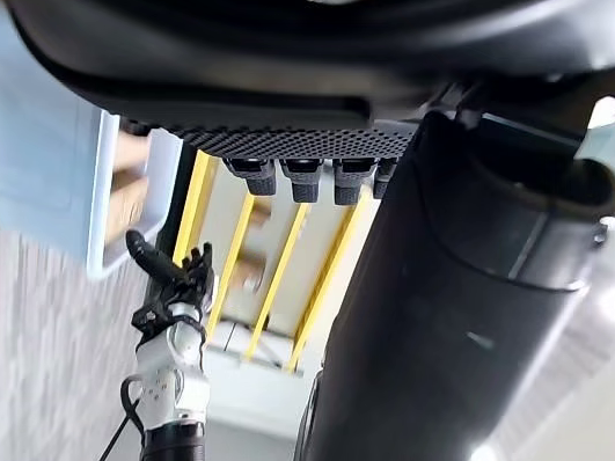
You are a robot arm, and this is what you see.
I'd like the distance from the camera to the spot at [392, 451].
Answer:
Maybe 2.9 inches.
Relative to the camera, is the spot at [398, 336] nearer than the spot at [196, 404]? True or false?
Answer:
true
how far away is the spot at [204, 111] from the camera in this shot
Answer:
Estimated at 2.3 inches.
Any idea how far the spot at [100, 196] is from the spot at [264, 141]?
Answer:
Roughly 32.3 inches in a straight line.
